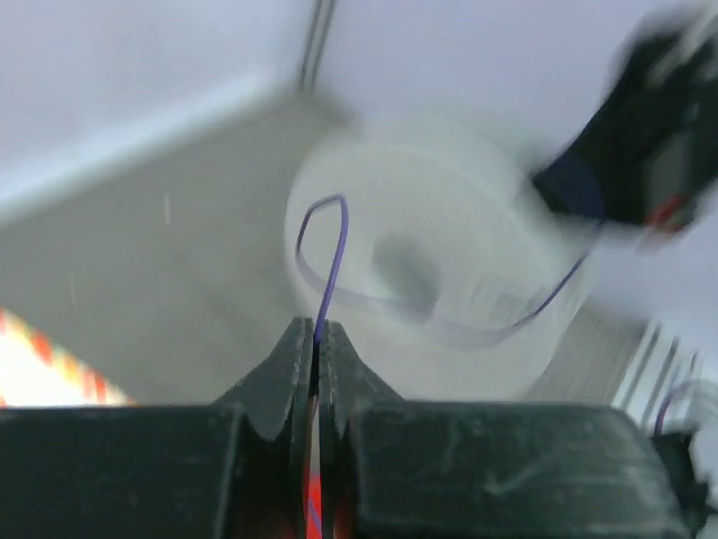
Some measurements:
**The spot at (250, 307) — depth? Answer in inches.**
Approximately 22.9 in

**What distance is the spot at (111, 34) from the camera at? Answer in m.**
Approximately 0.558 m

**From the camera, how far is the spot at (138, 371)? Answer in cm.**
Approximately 49.6 cm

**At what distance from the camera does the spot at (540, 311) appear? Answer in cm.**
Approximately 27.5 cm

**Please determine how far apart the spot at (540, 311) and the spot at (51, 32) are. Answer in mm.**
Approximately 564 mm

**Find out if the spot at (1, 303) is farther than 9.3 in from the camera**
Yes

